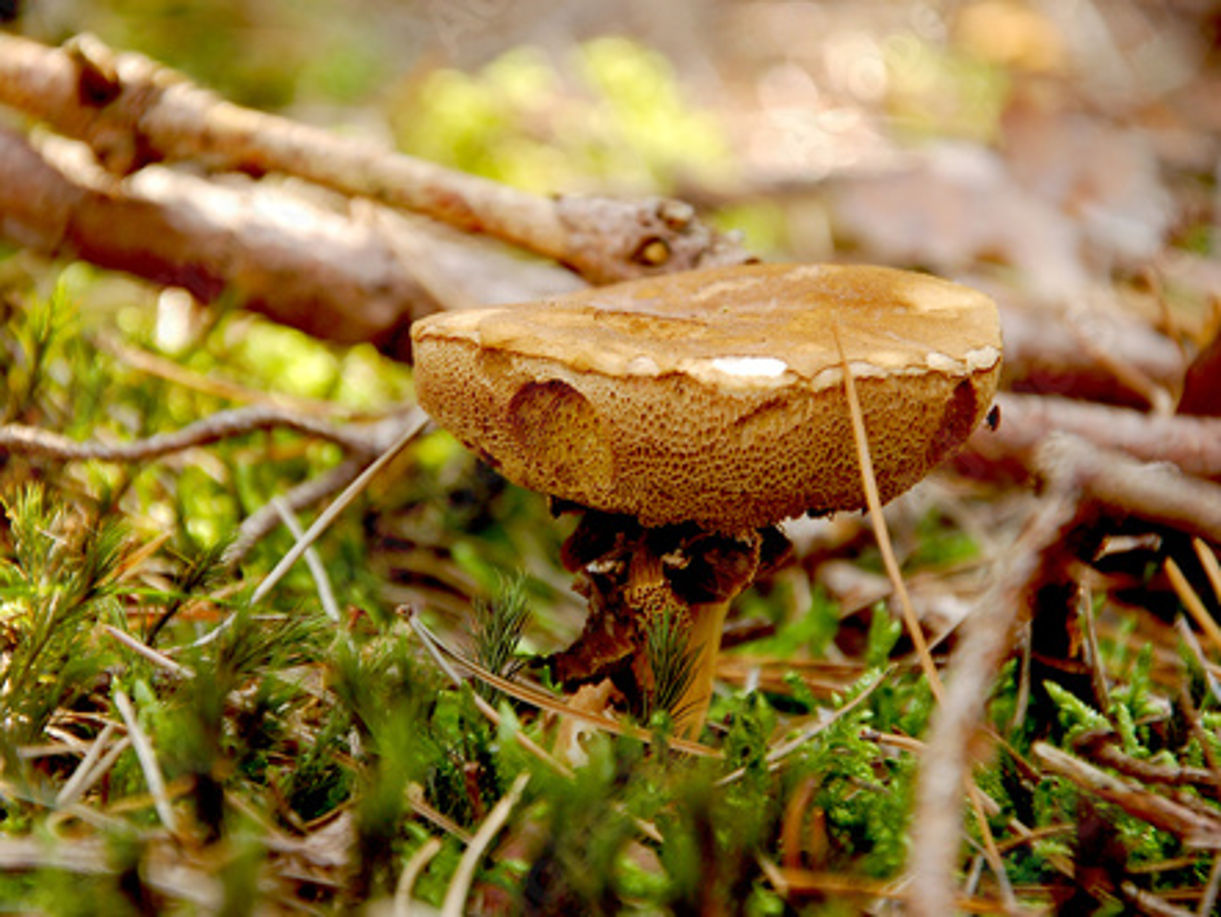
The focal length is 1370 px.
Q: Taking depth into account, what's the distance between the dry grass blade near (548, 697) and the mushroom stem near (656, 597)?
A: About 0.020 m
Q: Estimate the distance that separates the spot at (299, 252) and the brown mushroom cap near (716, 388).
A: About 0.151 m
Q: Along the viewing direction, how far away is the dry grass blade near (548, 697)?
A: About 0.183 m
